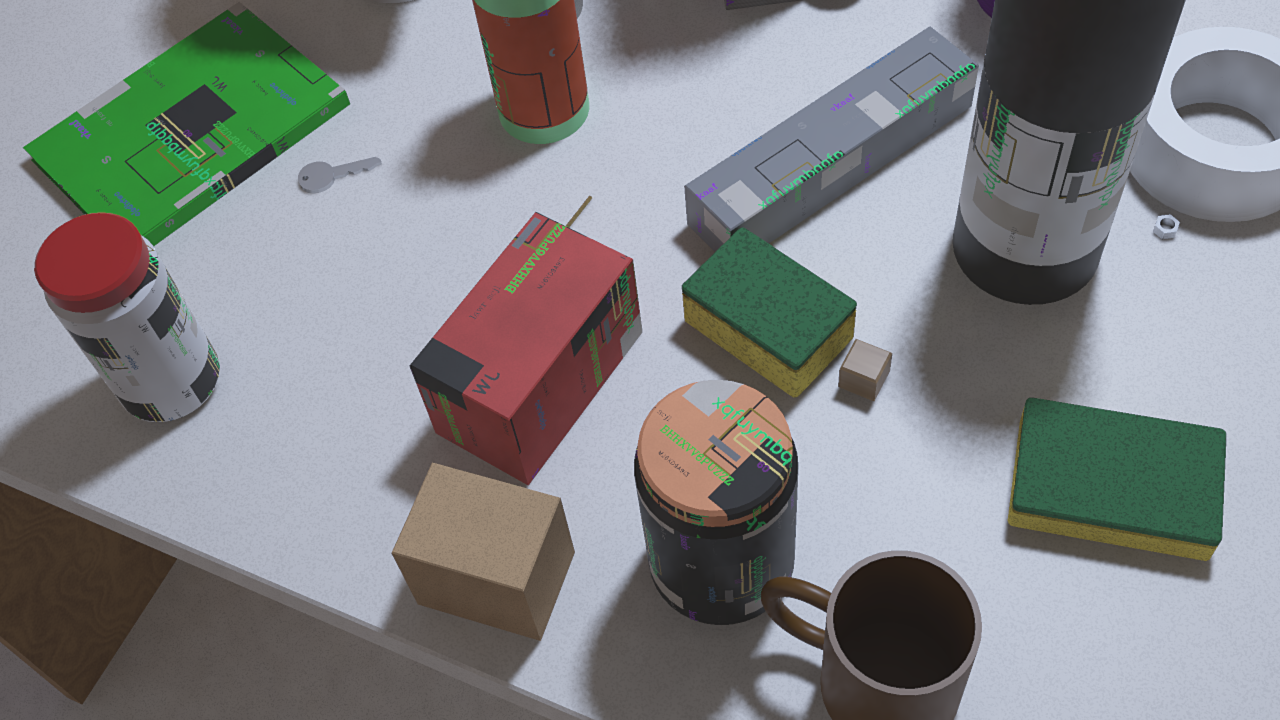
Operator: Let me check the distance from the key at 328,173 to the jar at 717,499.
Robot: 41.6 cm.
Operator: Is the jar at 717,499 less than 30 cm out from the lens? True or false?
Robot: False.
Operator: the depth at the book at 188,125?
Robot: 98.1 cm.
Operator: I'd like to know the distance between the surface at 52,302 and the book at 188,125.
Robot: 23.1 cm.
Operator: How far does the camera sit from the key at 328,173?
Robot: 96.4 cm.
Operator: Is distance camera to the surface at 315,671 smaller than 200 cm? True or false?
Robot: True.
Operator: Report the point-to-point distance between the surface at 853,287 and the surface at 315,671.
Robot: 89.9 cm.
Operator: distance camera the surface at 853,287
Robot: 89.2 cm.
